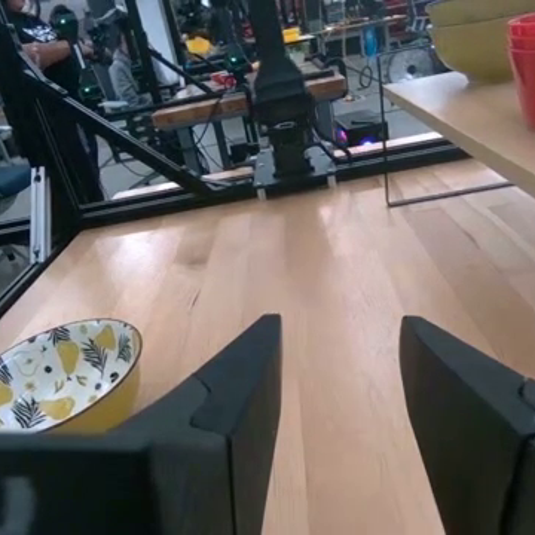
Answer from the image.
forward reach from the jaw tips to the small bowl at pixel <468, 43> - 38.0 centimeters
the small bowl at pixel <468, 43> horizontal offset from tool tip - 14.3 centimeters right
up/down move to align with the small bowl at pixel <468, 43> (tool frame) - 9.4 centimeters up
